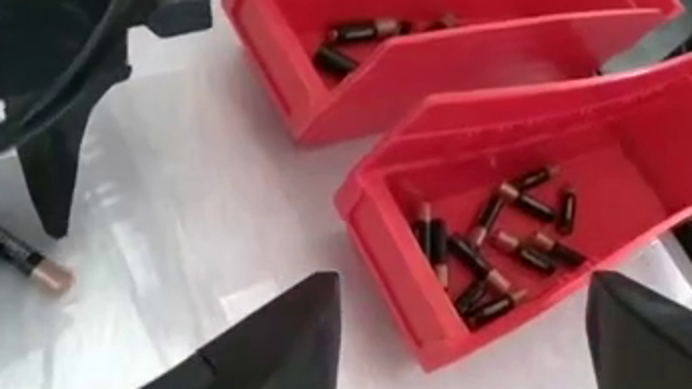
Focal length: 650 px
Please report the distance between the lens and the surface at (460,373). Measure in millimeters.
328 millimeters
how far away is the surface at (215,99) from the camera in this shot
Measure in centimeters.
35.7 centimeters
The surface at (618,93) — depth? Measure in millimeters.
379 millimeters
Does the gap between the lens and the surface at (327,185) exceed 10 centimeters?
yes
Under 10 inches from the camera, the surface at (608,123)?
no
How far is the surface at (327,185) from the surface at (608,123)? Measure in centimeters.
20.7 centimeters
